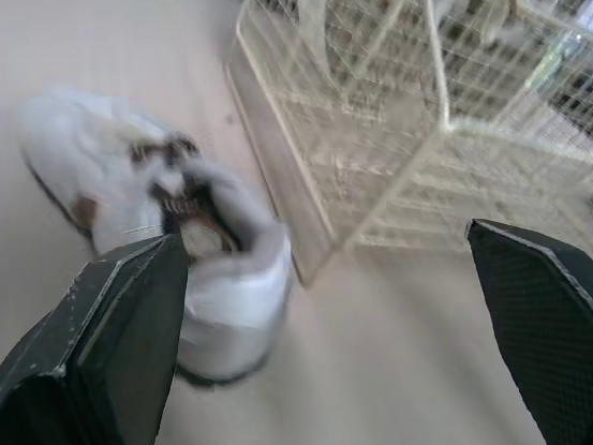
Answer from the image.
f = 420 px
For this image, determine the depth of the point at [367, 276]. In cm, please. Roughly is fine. About 23 cm from the camera.
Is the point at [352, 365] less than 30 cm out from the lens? yep
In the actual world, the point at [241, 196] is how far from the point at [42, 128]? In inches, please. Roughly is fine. Roughly 4 in.
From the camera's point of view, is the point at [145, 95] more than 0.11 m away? yep
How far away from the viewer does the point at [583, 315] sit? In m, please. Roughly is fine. Close to 0.06 m.
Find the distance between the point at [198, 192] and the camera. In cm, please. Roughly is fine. Looks like 16 cm.
